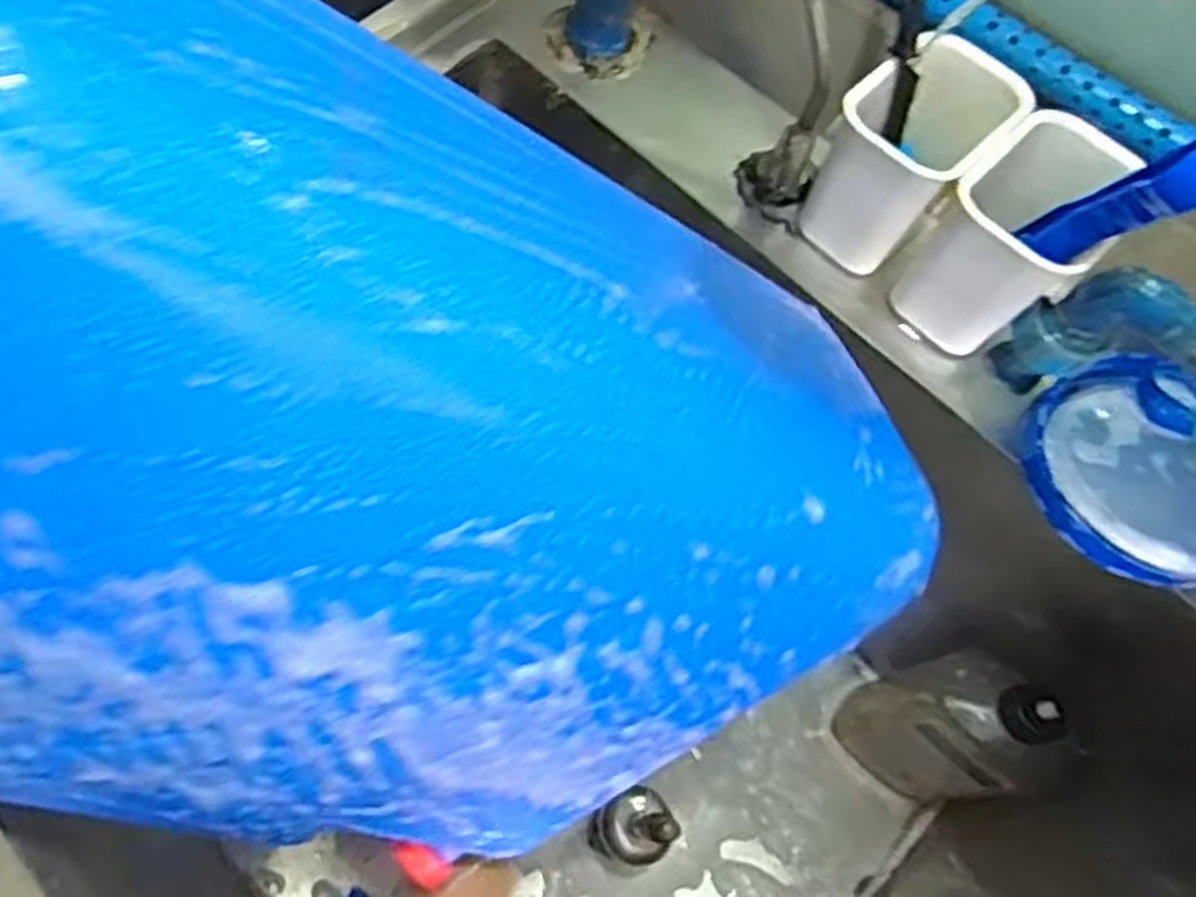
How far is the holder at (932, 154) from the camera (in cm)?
53.8
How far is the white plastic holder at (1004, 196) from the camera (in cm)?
51.4
